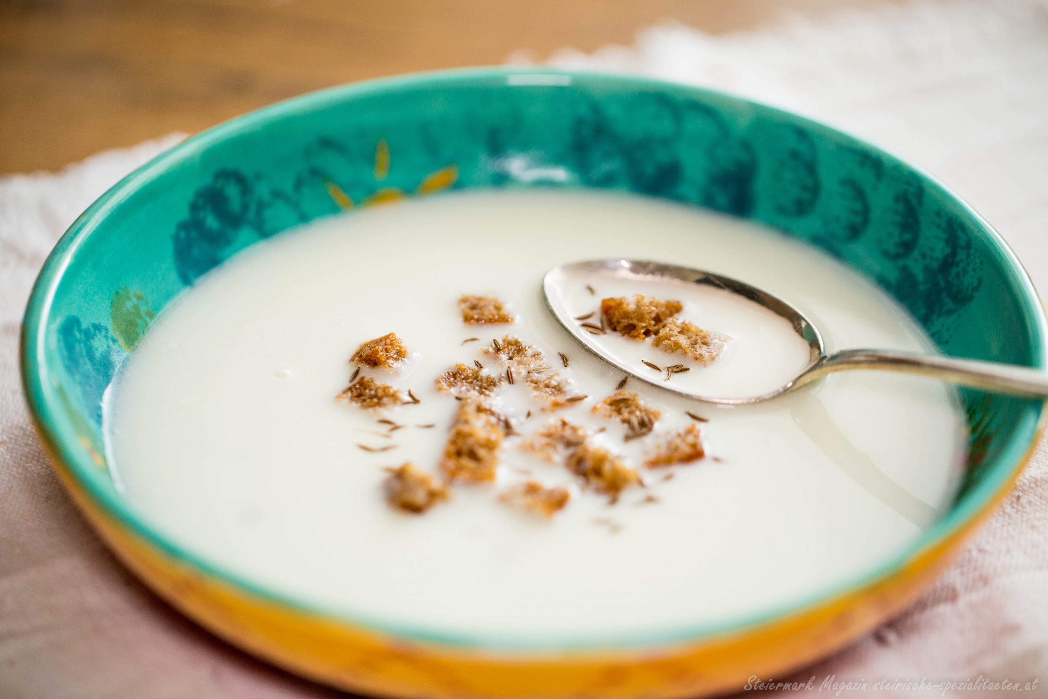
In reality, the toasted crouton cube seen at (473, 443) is one centimetre wide.
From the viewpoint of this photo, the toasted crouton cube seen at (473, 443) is twenty-five centimetres away.
